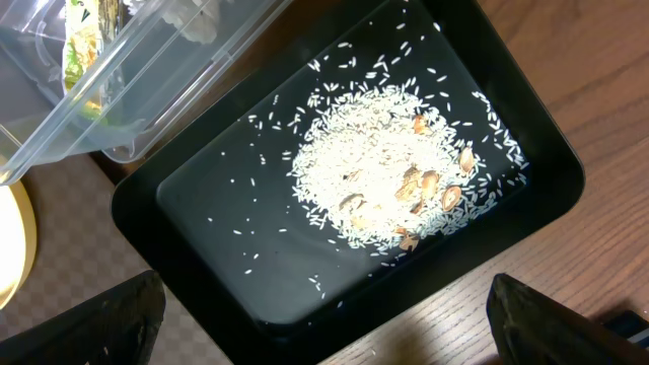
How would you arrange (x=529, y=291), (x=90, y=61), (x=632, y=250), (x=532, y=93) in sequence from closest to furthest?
(x=529, y=291), (x=532, y=93), (x=90, y=61), (x=632, y=250)

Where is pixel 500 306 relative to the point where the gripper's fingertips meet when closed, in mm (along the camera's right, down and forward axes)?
(47, -2, -9)

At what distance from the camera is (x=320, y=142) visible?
24.3 cm

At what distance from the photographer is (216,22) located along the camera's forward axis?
8.39 inches

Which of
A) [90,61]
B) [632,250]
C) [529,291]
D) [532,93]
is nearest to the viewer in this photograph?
[529,291]

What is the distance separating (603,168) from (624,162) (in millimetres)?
14

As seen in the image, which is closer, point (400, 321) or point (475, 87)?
point (475, 87)

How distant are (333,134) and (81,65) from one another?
0.178 metres

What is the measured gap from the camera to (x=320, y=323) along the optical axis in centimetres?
26.5

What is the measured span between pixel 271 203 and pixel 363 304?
4.17 inches

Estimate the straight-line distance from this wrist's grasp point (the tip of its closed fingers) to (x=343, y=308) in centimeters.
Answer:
18.1

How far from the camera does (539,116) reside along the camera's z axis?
0.653ft

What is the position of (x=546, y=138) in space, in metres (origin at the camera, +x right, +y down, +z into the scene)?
(0.143, -0.027, 0.208)

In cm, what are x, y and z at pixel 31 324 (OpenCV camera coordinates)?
(-26.0, 12.9, 29.3)

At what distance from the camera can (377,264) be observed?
25.6cm

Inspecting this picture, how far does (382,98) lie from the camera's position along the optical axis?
0.234 meters

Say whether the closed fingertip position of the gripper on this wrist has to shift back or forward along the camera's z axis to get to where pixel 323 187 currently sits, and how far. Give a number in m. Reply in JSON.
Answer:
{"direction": "forward", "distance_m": 0.154}

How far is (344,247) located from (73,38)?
0.239 meters

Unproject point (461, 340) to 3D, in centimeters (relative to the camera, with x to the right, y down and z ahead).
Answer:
(11.4, 12.9, 26.5)

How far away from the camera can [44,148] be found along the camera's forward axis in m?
0.154

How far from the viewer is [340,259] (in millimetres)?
258

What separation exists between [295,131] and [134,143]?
124mm

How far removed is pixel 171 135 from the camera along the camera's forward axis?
0.253 meters

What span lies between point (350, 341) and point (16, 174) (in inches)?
8.44

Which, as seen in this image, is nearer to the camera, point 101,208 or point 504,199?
point 504,199

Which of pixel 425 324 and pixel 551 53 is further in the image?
pixel 425 324

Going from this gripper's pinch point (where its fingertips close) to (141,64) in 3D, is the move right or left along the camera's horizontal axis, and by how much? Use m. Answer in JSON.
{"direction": "left", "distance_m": 0.092}
